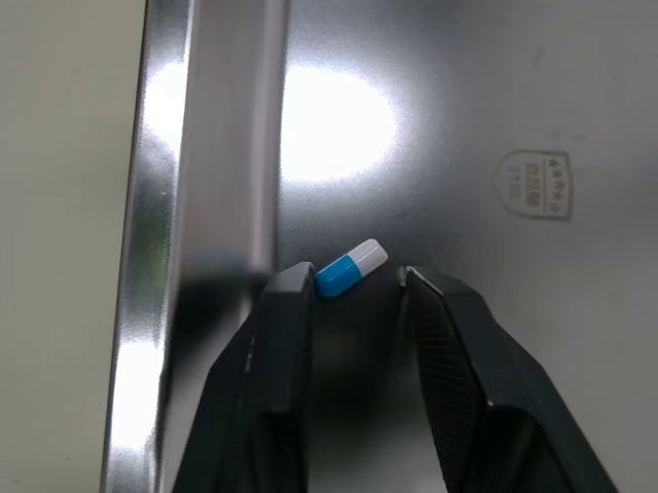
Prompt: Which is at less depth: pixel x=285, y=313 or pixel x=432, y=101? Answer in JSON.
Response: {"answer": "pixel x=285, y=313"}

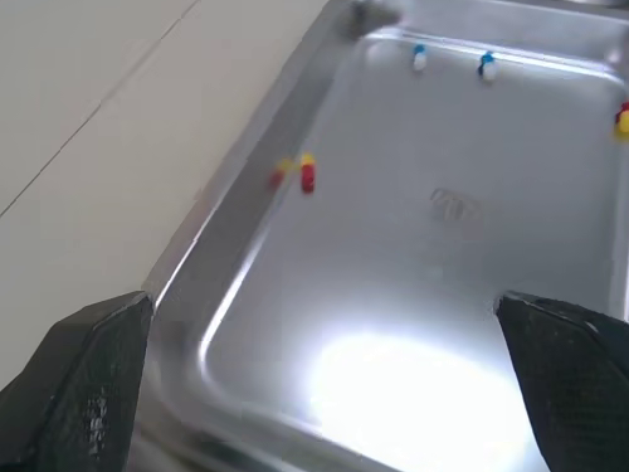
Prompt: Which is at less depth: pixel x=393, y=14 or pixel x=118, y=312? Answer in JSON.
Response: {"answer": "pixel x=118, y=312"}

